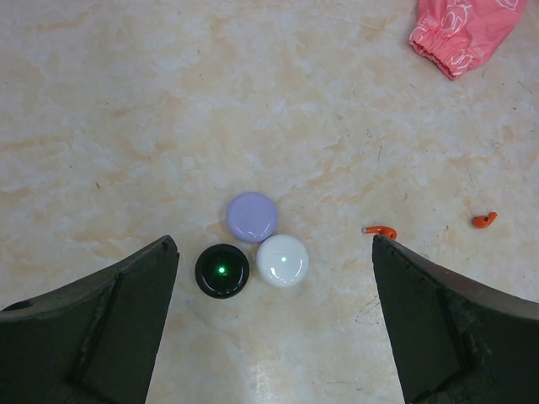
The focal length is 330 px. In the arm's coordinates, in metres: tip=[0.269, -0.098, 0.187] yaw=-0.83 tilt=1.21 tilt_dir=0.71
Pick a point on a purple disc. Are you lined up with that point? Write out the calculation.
Purple disc: pixel (251, 214)
Where the gripper would land if lowered straight down: (262, 283)
Offset right in the image: about -0.012 m
Offset up in the image: about 0.061 m
Image right, in the arm's axes = (cos(yaw), sin(yaw)) = (cos(-0.83), sin(-0.83)) = (0.675, -0.738)
Image up, in the arm's axes = (-sin(yaw), cos(yaw)) = (0.738, 0.675)
Move = offset right * image right + offset up * image up = -0.012 * (0.675, -0.738) + 0.061 * (0.738, 0.675) = (0.037, 0.050) m
New position = tip + move = (0.269, -0.098) + (0.037, 0.050) = (0.306, -0.048) m
Length of the move = sqrt(0.037^2 + 0.050^2) = 0.062 m
Lined up (within 0.02 m)? 0.062 >= 0.02, so no
